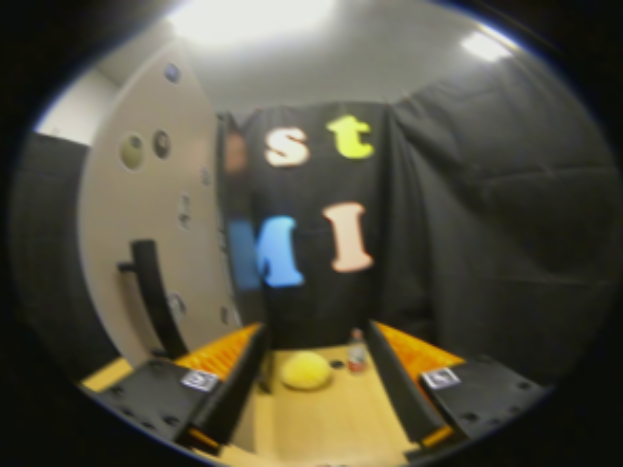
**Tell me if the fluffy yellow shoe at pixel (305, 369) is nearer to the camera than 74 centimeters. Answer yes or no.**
yes

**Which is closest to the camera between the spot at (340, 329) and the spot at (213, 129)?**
I'd say the spot at (213, 129).

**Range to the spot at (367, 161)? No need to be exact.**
Depth: 90 centimeters.

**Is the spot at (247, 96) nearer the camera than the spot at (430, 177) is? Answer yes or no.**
no

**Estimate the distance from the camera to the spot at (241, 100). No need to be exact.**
Roughly 94 centimeters.

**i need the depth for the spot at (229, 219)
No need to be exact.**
Somewhere near 48 centimeters.

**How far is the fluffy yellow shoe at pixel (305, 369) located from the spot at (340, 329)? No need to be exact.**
Around 35 centimeters.

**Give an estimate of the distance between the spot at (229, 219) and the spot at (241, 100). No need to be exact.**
98 centimeters

